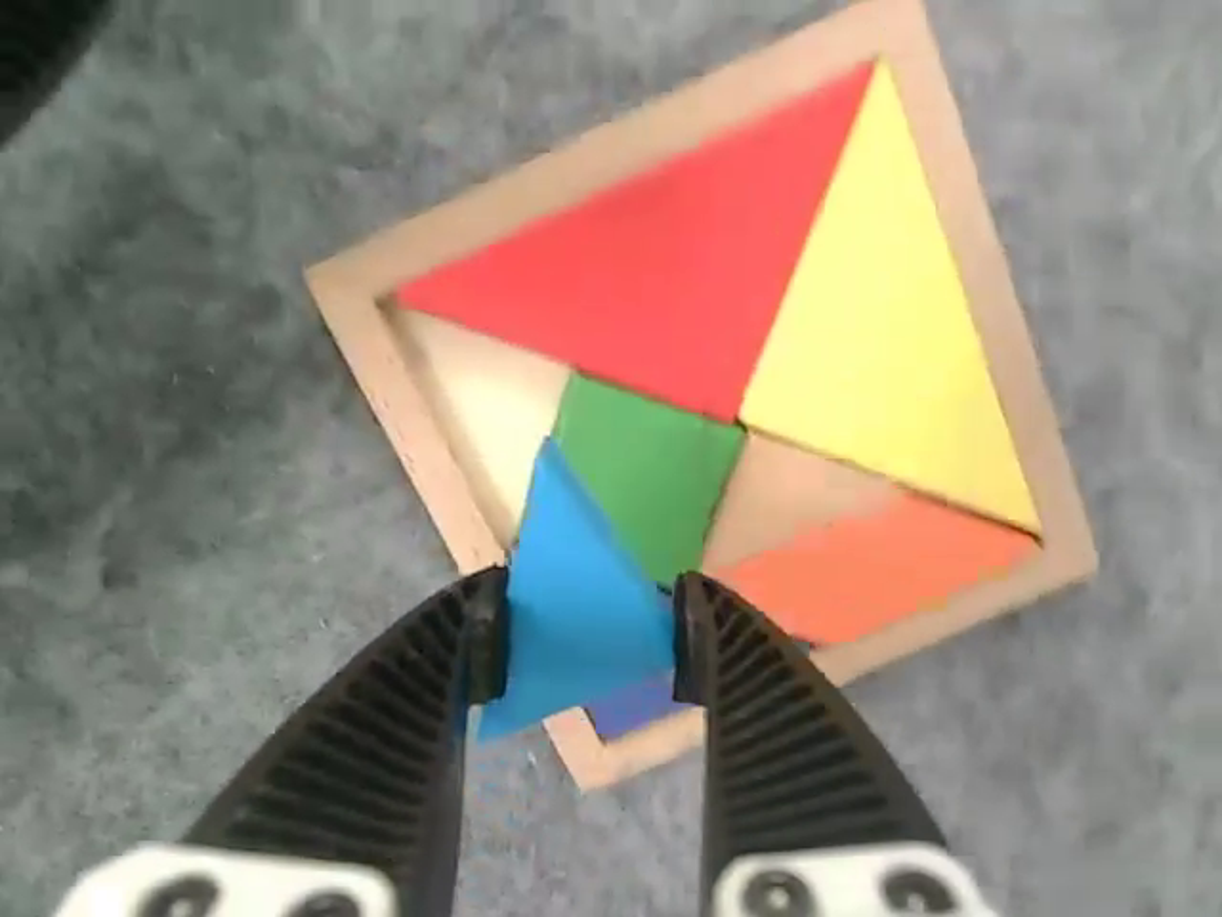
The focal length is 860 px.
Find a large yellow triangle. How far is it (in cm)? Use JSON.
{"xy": [871, 373], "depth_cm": 16.5}
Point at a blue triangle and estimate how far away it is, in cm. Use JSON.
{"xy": [592, 625], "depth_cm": 12.1}
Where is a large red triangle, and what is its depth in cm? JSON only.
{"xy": [646, 285], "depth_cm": 16.1}
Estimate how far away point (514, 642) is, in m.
0.121
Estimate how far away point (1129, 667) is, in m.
0.197
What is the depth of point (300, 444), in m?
0.170
